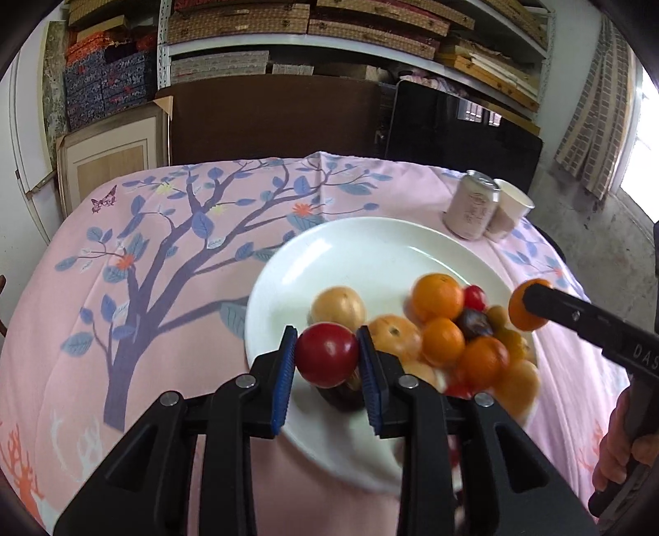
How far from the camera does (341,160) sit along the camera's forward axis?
445 mm

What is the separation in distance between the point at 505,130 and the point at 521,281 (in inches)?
42.92

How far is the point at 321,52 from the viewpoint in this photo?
2.541 feet

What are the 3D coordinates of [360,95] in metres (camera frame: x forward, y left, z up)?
(0.814, -0.137, 0.688)

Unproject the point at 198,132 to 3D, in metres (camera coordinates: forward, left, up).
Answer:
(0.775, 0.487, 0.532)

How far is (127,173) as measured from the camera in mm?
722

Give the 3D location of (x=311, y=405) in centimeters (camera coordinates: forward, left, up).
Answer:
(14.8, 0.9, -8.7)

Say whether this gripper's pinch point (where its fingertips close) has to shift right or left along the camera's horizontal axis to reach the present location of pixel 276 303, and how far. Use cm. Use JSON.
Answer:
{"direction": "left", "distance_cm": 3.7}

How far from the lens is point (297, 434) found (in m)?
0.114

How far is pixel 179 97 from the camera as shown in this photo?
2.206 feet

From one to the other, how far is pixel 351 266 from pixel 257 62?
96.4 centimetres

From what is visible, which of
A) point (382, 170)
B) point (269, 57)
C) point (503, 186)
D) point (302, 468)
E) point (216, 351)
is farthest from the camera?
point (269, 57)

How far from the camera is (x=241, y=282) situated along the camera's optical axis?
8.76 inches

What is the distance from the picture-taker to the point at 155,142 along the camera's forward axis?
708mm

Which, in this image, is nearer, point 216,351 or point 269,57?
point 216,351

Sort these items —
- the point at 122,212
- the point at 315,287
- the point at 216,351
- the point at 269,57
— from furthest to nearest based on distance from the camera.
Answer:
the point at 269,57 → the point at 122,212 → the point at 315,287 → the point at 216,351

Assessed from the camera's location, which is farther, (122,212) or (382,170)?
(382,170)

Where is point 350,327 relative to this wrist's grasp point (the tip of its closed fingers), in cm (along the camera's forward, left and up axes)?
(4.1, -1.7, -0.3)

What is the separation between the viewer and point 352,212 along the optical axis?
1.064ft

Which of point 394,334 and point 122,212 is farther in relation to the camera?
point 122,212

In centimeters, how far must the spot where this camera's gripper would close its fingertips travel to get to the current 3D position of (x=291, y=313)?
7.2

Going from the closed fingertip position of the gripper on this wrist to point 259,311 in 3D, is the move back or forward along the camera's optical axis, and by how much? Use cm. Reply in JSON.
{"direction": "forward", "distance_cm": 3.9}

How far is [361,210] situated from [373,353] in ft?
0.868

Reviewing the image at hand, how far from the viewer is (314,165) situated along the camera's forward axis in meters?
0.407

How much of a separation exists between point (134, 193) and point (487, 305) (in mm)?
504

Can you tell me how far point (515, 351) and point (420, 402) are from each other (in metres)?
0.157

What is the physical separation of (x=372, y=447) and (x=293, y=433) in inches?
2.31
